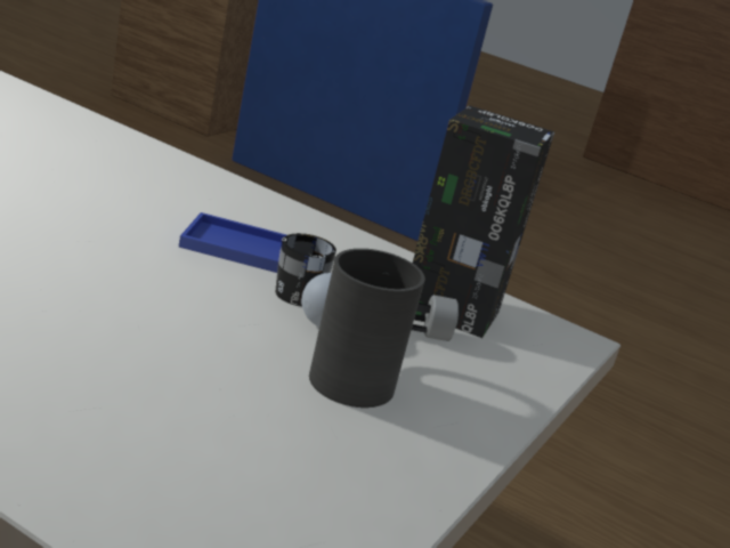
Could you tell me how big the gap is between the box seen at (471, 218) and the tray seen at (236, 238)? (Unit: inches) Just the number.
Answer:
4.3
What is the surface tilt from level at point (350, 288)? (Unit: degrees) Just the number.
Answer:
90
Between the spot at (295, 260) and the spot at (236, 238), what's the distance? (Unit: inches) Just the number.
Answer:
5.7
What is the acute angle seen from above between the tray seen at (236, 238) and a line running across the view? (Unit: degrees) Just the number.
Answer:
9
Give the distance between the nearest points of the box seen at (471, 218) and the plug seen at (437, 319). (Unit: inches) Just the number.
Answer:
0.3
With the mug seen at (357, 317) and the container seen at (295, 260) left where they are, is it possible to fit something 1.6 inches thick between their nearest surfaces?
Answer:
Yes.
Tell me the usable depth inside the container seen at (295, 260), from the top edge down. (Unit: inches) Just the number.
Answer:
2.0
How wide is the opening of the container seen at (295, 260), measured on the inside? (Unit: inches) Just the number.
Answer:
1.8
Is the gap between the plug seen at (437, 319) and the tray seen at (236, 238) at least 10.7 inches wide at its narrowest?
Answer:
No.
